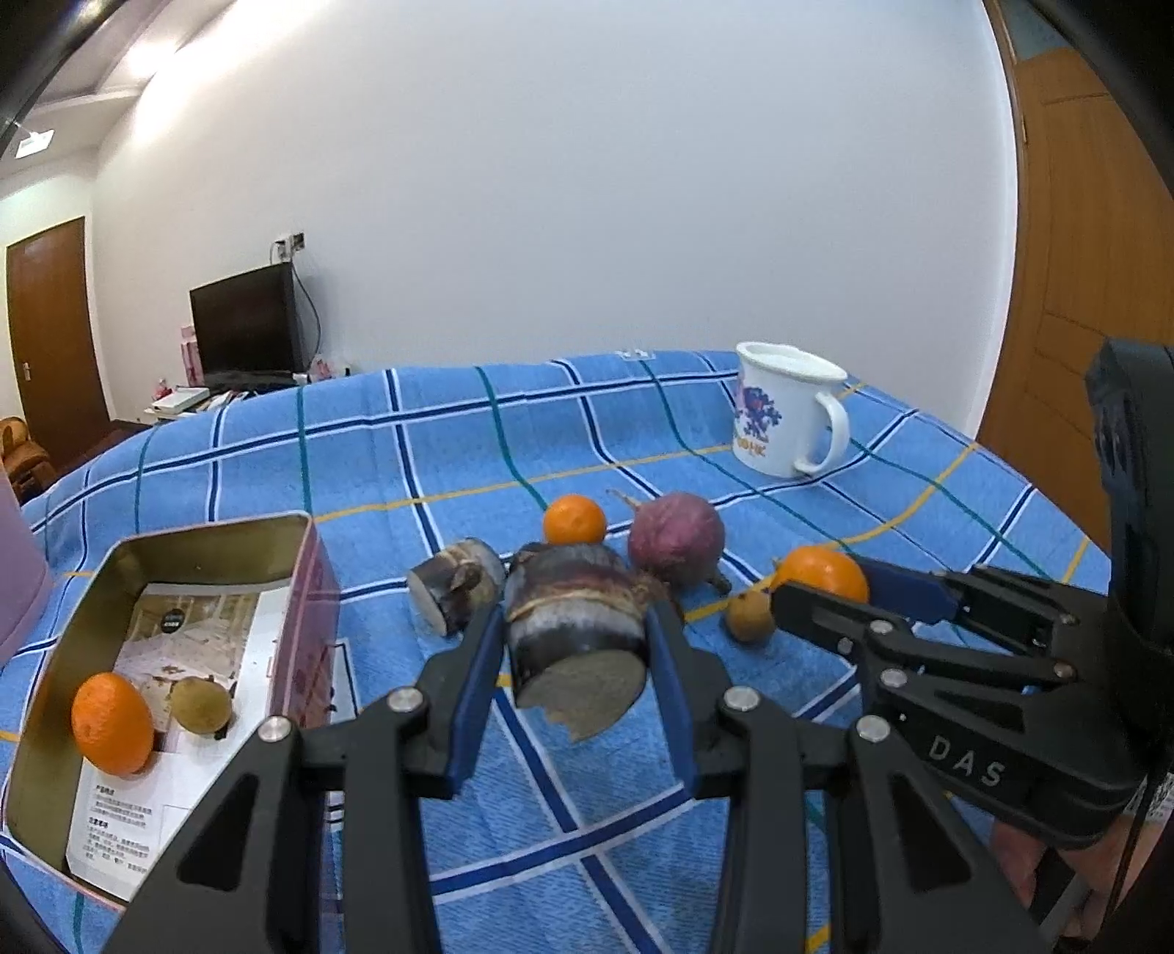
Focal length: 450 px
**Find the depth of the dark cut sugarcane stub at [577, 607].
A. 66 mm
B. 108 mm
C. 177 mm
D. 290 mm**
B

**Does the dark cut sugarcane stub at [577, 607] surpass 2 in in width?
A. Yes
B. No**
B

